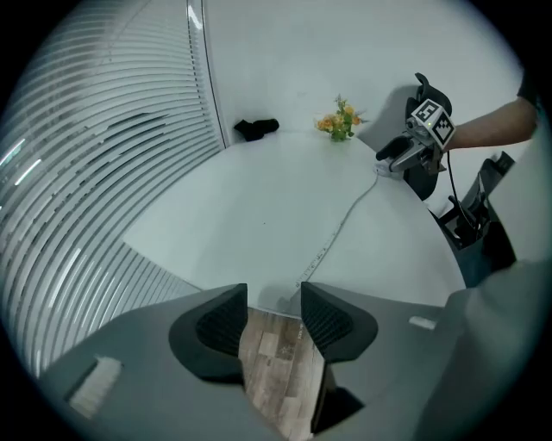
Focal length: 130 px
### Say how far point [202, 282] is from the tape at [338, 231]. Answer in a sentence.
Point [202, 282] and the tape at [338, 231] sit about 177 millimetres from each other.

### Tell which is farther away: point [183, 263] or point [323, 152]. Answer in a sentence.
Ranking point [183, 263] and point [323, 152] by depth, the farther comes out as point [323, 152].

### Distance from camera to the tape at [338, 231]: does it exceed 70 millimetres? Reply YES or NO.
YES

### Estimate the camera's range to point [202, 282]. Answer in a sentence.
Relative to the camera, point [202, 282] sits at a depth of 126 millimetres.

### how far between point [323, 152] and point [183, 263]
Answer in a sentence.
Point [323, 152] and point [183, 263] sit about 449 millimetres from each other.

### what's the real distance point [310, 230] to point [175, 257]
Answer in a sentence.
The estimated distance from point [175, 257] to point [310, 230] is 188 millimetres.

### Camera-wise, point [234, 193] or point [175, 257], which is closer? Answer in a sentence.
Between point [234, 193] and point [175, 257], the lens is nearest to point [175, 257].

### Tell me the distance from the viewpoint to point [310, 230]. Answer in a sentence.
Point [310, 230] appears at a camera distance of 167 millimetres.

